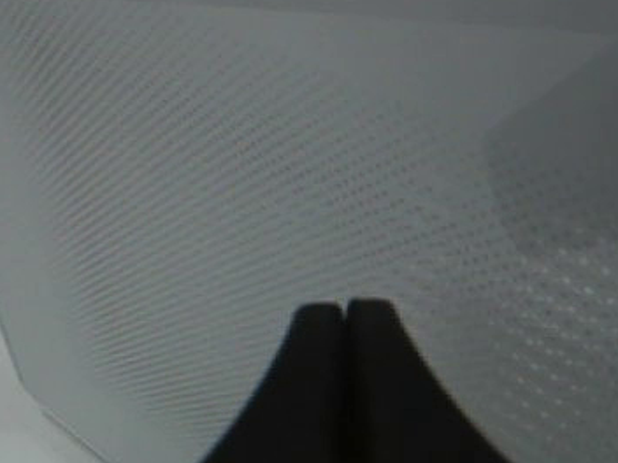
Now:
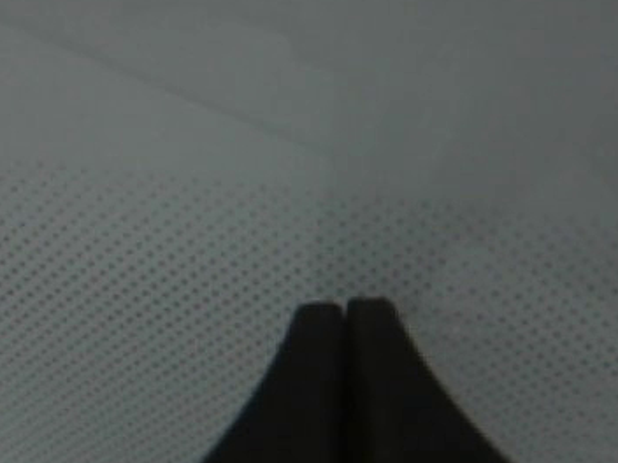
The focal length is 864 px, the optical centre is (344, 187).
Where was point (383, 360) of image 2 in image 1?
on the gripper
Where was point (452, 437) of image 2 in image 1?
on the gripper
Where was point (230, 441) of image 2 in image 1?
on the gripper
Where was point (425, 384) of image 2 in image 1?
on the gripper
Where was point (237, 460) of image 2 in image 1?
on the gripper
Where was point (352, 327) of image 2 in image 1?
on the gripper
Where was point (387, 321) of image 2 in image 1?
on the gripper
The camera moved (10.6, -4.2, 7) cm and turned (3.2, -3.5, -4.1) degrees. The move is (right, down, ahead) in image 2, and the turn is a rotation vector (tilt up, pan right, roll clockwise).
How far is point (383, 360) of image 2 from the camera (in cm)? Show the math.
In image 1: it moves with the camera, so can't triangulate
Depth ≈ 9.9 cm
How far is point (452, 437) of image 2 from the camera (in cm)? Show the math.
In image 1: it moves with the camera, so can't triangulate
Depth ≈ 8.4 cm
